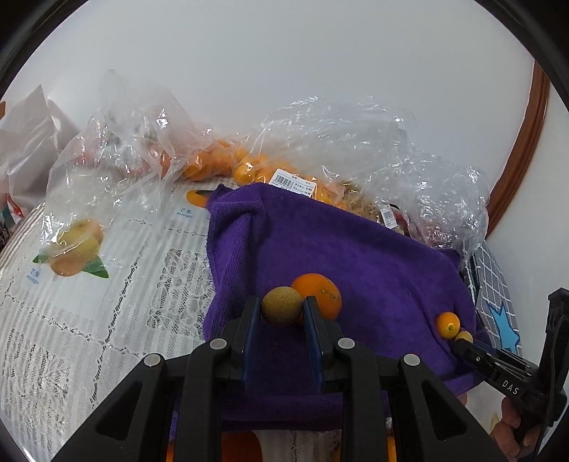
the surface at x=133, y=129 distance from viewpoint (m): 0.17
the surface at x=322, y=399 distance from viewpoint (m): 0.09
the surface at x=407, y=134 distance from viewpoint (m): 0.34
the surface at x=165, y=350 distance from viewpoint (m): 0.11
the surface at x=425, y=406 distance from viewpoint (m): 0.04
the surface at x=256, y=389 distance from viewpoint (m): 0.11
